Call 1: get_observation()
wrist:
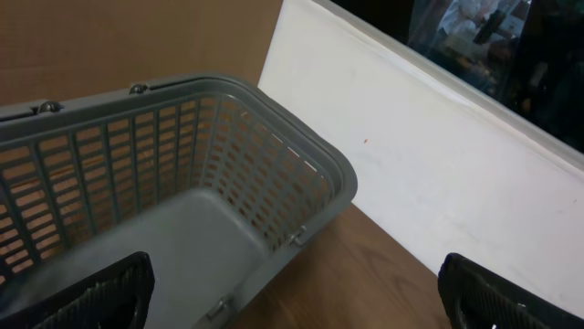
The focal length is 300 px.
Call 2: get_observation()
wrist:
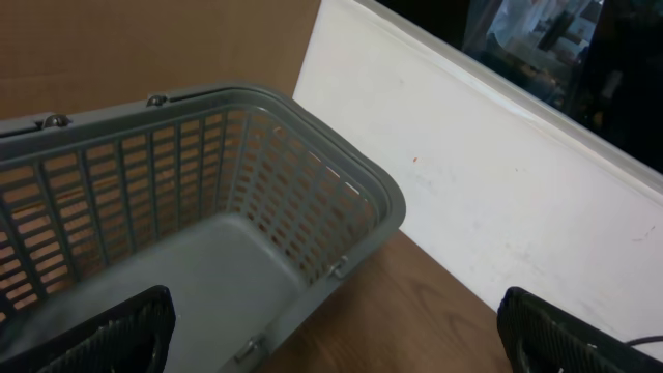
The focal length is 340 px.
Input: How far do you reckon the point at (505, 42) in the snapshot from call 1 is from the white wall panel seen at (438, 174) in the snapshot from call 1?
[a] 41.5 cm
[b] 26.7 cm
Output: [b] 26.7 cm
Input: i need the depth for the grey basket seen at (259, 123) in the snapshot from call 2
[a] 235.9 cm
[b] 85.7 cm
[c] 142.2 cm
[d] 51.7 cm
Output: [d] 51.7 cm
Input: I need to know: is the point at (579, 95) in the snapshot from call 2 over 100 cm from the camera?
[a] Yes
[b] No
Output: [b] No
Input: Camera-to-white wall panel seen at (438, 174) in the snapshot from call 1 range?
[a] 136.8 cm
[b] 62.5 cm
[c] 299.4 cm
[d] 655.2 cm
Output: [b] 62.5 cm
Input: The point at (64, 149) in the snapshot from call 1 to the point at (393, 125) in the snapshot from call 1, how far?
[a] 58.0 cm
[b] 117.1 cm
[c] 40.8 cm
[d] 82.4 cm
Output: [a] 58.0 cm
